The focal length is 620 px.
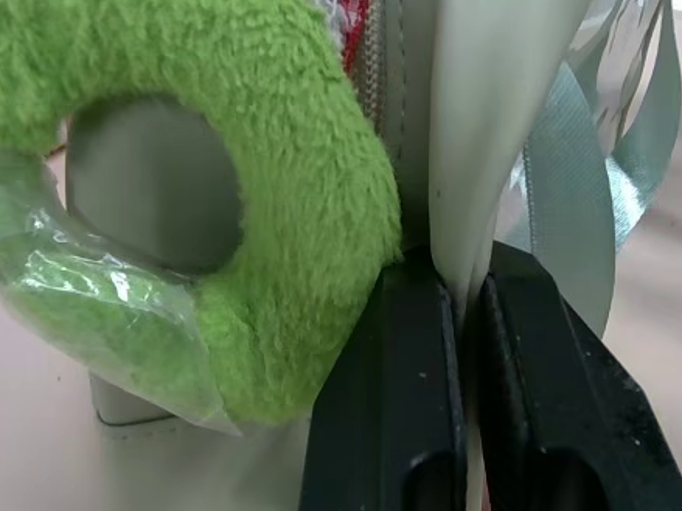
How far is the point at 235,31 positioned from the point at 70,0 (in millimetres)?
18

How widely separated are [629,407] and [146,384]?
66 millimetres

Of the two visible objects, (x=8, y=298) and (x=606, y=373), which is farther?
(x=8, y=298)

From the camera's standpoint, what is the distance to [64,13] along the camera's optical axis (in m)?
0.071

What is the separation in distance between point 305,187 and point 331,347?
22mm

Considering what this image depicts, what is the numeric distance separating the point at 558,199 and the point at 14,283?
0.083 m

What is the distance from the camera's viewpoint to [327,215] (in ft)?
0.251

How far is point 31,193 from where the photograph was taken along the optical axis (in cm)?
8.2

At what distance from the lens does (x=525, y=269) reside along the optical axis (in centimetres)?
7.3

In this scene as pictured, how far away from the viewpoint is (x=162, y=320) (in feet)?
0.289

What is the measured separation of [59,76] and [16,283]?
0.091ft

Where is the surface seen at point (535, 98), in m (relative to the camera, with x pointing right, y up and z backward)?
(0.024, 0.020, -0.074)

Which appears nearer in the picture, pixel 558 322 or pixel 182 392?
pixel 558 322

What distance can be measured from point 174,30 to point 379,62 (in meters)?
0.026

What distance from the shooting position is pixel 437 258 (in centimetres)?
7.6

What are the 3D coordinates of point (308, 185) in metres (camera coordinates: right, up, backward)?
(-0.004, 0.009, -0.076)

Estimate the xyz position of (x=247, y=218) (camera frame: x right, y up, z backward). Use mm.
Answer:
(-12, 5, -83)

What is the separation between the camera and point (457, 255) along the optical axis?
74mm

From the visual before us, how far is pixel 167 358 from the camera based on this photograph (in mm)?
90

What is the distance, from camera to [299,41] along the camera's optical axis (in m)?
0.072
